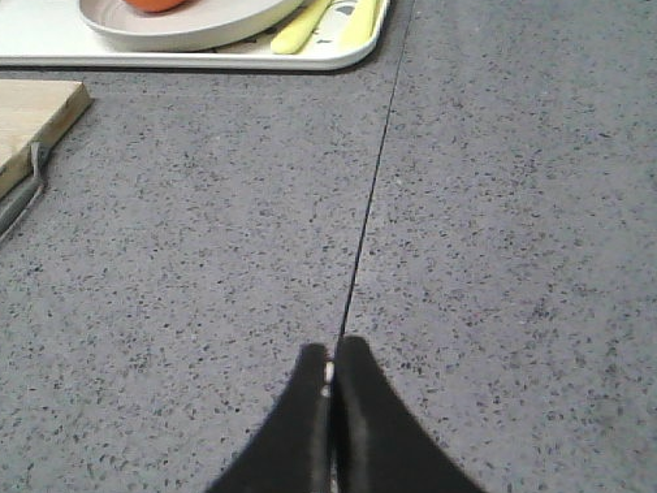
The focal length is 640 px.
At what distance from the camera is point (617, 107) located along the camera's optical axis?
380mm

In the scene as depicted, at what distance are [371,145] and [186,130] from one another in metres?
0.123

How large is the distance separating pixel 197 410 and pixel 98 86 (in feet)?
0.973

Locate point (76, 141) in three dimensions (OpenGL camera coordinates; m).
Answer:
(-0.166, 0.069, -0.420)

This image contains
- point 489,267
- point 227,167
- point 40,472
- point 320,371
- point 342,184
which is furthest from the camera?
point 227,167

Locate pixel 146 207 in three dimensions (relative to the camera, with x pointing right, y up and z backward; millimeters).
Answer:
(-103, 22, -364)

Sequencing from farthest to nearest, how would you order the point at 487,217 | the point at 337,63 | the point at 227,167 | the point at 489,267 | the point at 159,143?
the point at 337,63 > the point at 159,143 > the point at 227,167 > the point at 487,217 > the point at 489,267

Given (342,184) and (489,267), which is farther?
(342,184)

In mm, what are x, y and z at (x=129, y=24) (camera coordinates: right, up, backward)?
(-165, 185, -527)

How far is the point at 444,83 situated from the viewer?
0.419 m

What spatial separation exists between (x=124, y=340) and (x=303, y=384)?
0.731 feet

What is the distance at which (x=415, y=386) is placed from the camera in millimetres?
264

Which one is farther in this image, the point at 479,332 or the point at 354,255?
the point at 354,255

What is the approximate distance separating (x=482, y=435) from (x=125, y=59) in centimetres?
37.1

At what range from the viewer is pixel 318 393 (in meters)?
0.094

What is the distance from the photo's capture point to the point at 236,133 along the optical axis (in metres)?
0.406

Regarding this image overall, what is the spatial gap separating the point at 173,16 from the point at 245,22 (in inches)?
4.13

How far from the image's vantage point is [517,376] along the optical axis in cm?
26.2

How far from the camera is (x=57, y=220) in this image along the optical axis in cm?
36.5

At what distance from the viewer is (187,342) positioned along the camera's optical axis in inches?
11.55

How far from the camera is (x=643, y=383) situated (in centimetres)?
25.4

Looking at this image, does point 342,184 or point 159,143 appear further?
point 159,143

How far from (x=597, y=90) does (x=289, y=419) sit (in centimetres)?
37.1
